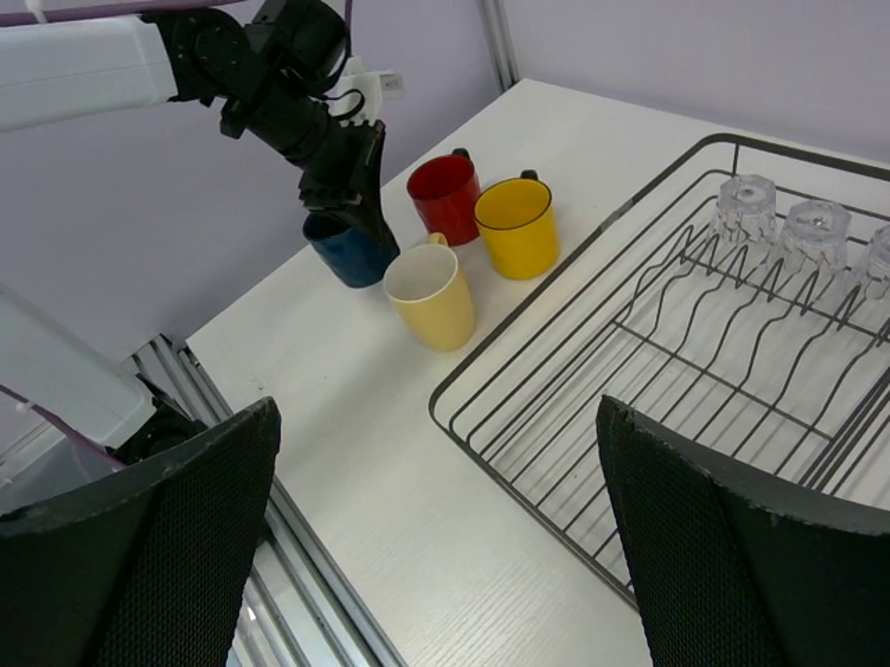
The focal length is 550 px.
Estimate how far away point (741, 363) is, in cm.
48.9
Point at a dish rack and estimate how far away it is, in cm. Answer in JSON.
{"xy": [761, 361], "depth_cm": 48.4}
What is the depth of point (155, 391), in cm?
51.3
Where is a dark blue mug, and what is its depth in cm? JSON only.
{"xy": [359, 260], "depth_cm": 60.6}
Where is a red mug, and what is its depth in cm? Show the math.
Location: (442, 186)
Edge pixels: (433, 160), (468, 240)
Apparent size = sqrt((468 - 433)^2 + (240 - 160)^2) = 87 px
Actual size ≈ 11.5 cm
Distance = focal length * actual size / apparent size = 550 * 11.5 / 87 = 72.7 cm
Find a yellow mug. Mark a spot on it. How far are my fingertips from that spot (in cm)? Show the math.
Where the fingertips would meet: at (435, 410), depth ≈ 14.9 cm
Yellow mug: at (515, 211), depth ≈ 65.2 cm
Forward = object depth - fingertip depth = 65.2 - 14.9 = 50.3 cm
Right of the fingertips ≈ 8.9 cm
Down from the fingertips ≈ -16.8 cm
Straight-line distance = sqrt(forward^2 + right^2 + down^2) = sqrt(50.3^2 + 8.9^2 + (-16.8)^2) = 53.8 cm
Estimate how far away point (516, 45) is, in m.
0.908
